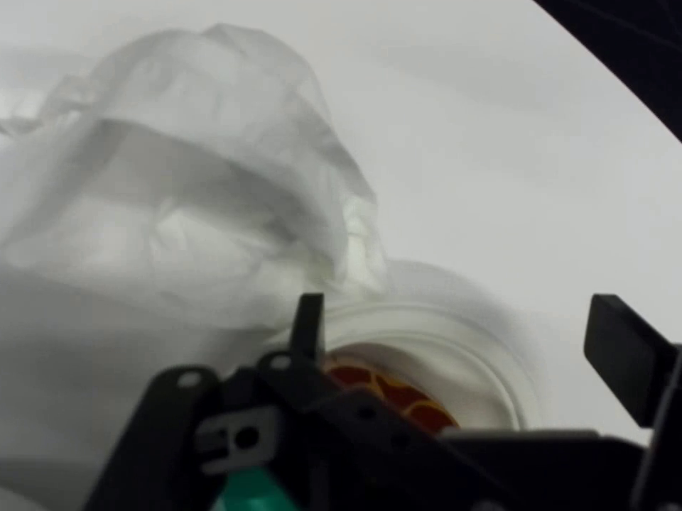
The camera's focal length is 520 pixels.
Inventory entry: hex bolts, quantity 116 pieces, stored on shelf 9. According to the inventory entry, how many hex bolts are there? There are 116 pieces of hex bolts.
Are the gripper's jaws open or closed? They are open.
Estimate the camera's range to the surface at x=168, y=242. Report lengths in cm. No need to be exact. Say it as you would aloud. eighteen centimetres
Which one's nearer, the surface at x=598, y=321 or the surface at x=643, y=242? the surface at x=598, y=321
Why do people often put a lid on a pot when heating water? A lid traps heat and steam, so the water boils faster.
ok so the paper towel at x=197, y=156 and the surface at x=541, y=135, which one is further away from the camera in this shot the surface at x=541, y=135
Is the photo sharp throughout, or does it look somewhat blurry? It looks somewhat blurry, with soft edges on many of the things in view.
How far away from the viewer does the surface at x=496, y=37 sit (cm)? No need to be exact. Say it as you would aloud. nineteen centimetres
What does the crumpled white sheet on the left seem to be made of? It seems to be made of thin paper or tissue.
